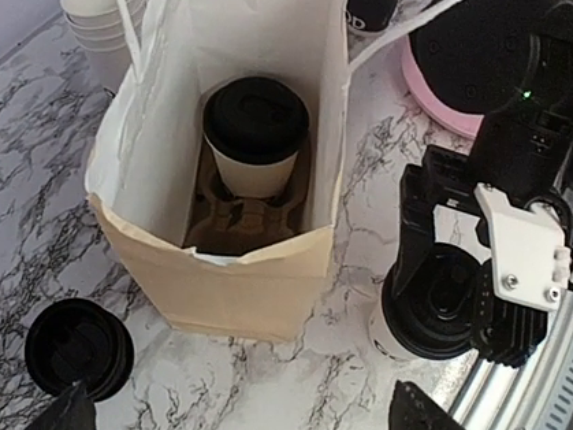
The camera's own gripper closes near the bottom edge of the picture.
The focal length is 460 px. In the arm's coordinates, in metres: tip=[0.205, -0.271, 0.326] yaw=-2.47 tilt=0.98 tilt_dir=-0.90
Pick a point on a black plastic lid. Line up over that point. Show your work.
Black plastic lid: pixel (432, 312)
Going straight down, the gripper lands at: (246, 424)
Error right in the picture: about 0.133 m
Error up in the picture: about 0.066 m
Picture right, in the arm's axes = (cos(yaw), sin(yaw)) = (cos(-2.47), sin(-2.47)) = (-0.783, -0.622)
Picture up, in the arm's axes = (-sin(yaw), cos(yaw)) = (0.622, -0.783)
Move = error right * picture right + error up * picture up = 0.133 * (-0.783, -0.622) + 0.066 * (0.622, -0.783) = (-0.063, -0.134) m
New position = tip + move = (0.205, -0.271) + (-0.063, -0.134) = (0.142, -0.405) m
Length of the move = sqrt((-0.063)^2 + (-0.134)^2) = 0.148 m
Lined up before moving (within 0.02 m)? 0.148 >= 0.02, so no
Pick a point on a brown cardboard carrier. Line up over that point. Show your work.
Brown cardboard carrier: pixel (249, 226)
Going straight down, the gripper lands at: (246, 424)
Error right in the picture: about 0.006 m
Error up in the picture: about 0.175 m
Picture right, in the arm's axes = (cos(yaw), sin(yaw)) = (cos(-2.47), sin(-2.47)) = (-0.783, -0.622)
Picture up, in the arm's axes = (-sin(yaw), cos(yaw)) = (0.622, -0.783)
Move = error right * picture right + error up * picture up = 0.006 * (-0.783, -0.622) + 0.175 * (0.622, -0.783) = (0.104, -0.141) m
New position = tip + move = (0.205, -0.271) + (0.104, -0.141) = (0.309, -0.412) m
Length of the move = sqrt(0.104^2 + (-0.141)^2) = 0.175 m
Lined up before moving (within 0.02 m)? 0.175 >= 0.02, so no
